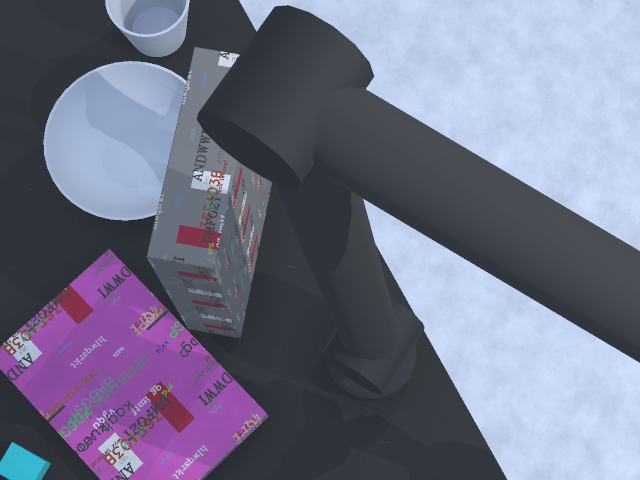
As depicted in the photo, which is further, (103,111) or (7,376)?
(103,111)

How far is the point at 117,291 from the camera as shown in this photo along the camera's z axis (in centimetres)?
128.9

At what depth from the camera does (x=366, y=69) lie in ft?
2.294

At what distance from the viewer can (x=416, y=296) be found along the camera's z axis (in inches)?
88.99

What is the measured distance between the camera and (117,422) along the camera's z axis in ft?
4.111

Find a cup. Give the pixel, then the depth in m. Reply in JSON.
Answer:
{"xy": [151, 22], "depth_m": 1.393}

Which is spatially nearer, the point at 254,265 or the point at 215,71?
the point at 215,71

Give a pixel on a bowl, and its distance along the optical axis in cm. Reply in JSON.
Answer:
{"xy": [114, 138], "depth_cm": 135.7}

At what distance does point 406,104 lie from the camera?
7.739ft

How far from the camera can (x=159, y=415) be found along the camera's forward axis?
1.255 m

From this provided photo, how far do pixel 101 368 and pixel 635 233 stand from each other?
1305 millimetres

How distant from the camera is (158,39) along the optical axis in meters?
1.319

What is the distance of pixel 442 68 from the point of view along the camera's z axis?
237.7cm

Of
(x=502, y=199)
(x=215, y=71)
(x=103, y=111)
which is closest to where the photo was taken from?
(x=502, y=199)

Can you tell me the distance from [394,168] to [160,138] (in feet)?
2.334

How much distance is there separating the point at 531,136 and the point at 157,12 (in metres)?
1.108

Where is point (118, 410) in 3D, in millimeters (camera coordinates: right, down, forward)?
(-203, 172, 1256)

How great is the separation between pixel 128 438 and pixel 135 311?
130mm

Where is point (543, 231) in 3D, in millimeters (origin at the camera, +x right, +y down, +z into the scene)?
(122, -5, 680)
